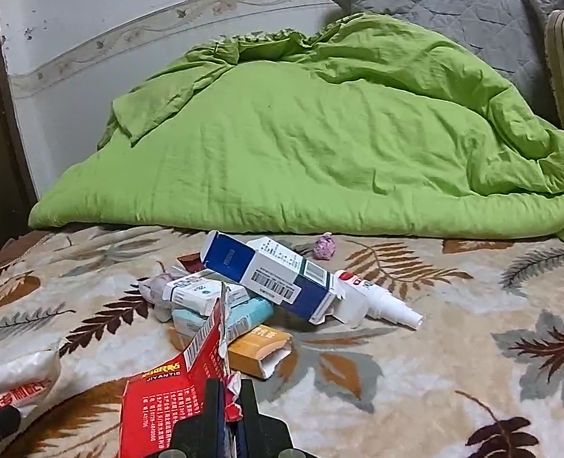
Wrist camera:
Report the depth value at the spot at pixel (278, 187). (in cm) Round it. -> I'd say 57 cm.
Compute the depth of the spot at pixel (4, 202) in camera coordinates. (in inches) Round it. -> I'd say 37 in.
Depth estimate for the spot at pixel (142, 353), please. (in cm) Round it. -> About 29 cm.
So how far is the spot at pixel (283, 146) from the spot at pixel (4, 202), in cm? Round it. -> Approximately 100 cm.
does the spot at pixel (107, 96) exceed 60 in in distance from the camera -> No
